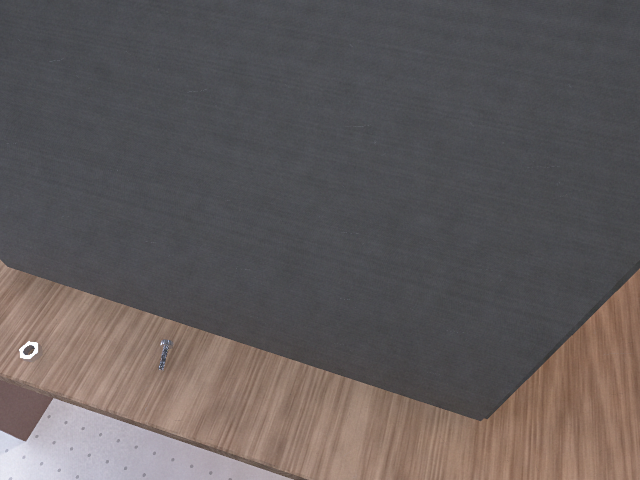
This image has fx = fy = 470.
Input: Quick one: depth of the nut at (28, 348)?
[a] 23.6 cm
[b] 44.5 cm
Output: b
Input: Please give distance of the surface at (140, 295) from the nut at (28, 348).
[a] 6.5 cm
[b] 11.9 cm
Output: b
Input: Quick one: the surface at (59, 253) or the surface at (437, 319), which is farther out from the camera?
[a] the surface at (59, 253)
[b] the surface at (437, 319)
Output: a
Input: Estimate depth: the surface at (291, 232).
[a] 43.5 cm
[b] 68.9 cm
[c] 27.5 cm
[d] 109.2 cm
Output: c
Input: does the surface at (414, 279) sit closer to the lens than the surface at (147, 305) does
[a] No
[b] Yes
Output: b
Input: What's the z-distance of the surface at (140, 295) from the camera?
[a] 44.0 cm
[b] 20.9 cm
[c] 9.9 cm
Output: a
Input: What depth would a depth sensor at the camera report for the surface at (300, 337)?
[a] 156.6 cm
[b] 39.3 cm
[c] 78.5 cm
[d] 312.5 cm
Output: b
